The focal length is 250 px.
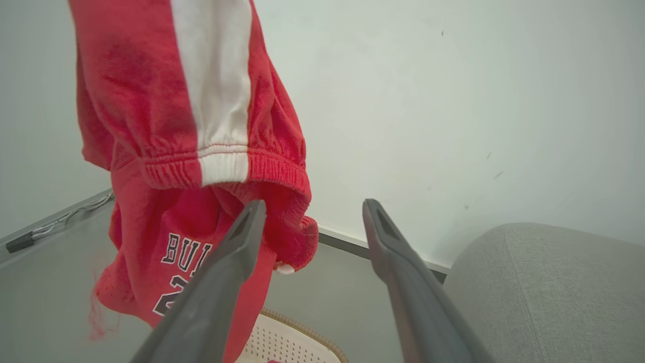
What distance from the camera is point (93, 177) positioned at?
2.573 feet

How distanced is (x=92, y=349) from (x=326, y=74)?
0.774 meters

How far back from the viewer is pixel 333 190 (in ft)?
2.217

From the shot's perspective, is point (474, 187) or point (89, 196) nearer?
point (474, 187)

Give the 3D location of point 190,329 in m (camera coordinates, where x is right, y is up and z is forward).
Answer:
(-0.033, -0.032, 0.059)

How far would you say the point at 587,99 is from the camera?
0.387m

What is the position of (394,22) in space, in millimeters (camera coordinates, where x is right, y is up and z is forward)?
(136, 338, 450)

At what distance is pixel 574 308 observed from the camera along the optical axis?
0.249 m

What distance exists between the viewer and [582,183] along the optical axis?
44.3 cm

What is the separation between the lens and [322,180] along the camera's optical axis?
675 mm

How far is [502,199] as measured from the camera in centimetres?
51.5

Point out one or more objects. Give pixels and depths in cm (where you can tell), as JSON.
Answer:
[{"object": "hanging garment", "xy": [191, 151]}, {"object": "seat", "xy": [543, 282], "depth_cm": 28.7}]

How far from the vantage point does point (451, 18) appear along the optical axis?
0.414 meters

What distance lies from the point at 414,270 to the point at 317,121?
1.886 ft

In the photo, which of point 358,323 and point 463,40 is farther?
point 358,323

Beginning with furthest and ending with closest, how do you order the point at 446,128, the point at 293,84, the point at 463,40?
the point at 293,84, the point at 446,128, the point at 463,40

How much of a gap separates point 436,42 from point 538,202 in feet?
1.261

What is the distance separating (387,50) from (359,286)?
56.3 centimetres
